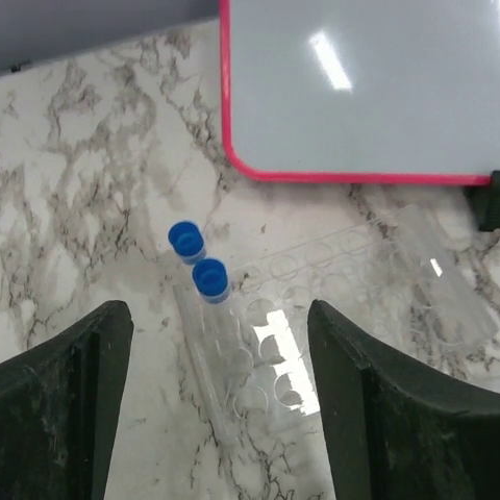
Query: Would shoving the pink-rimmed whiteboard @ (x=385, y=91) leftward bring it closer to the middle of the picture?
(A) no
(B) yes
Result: B
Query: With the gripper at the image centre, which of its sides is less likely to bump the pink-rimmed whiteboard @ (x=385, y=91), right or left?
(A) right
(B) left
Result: B
